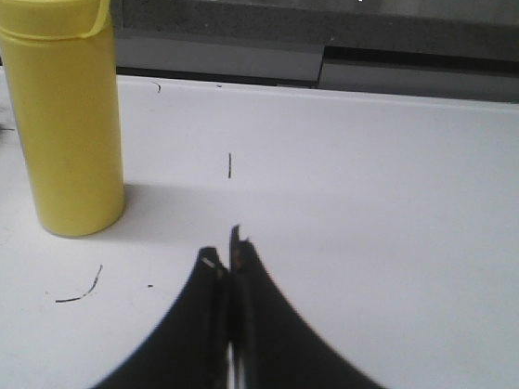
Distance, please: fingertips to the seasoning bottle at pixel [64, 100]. 17.7cm from the fingertips.
